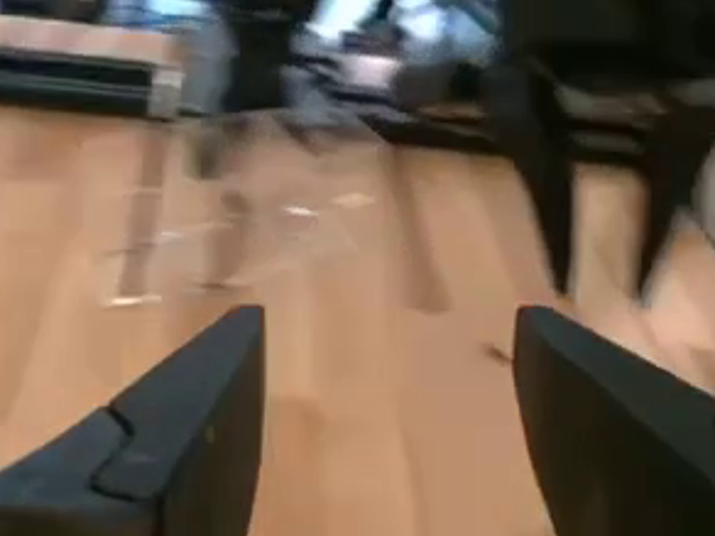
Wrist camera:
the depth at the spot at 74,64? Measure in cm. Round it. 66 cm
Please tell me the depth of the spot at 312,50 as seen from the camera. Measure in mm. 659 mm
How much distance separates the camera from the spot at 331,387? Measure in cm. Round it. 44 cm
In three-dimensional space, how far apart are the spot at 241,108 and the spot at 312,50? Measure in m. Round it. 0.08 m
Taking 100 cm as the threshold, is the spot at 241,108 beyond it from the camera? no
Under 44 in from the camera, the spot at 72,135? yes
